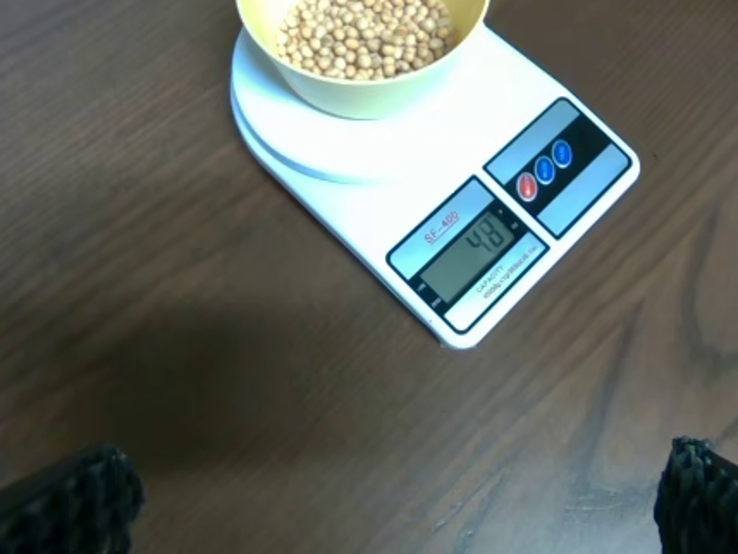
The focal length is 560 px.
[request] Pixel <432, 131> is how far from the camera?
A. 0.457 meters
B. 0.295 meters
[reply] B
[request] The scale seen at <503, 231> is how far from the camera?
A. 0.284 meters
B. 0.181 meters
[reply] A
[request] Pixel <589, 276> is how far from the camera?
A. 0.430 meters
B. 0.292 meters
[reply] B
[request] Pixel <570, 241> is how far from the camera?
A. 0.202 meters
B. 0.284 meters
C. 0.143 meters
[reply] B
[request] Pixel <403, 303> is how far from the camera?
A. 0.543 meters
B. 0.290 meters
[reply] B
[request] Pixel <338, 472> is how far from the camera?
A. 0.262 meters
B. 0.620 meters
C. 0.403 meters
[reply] A
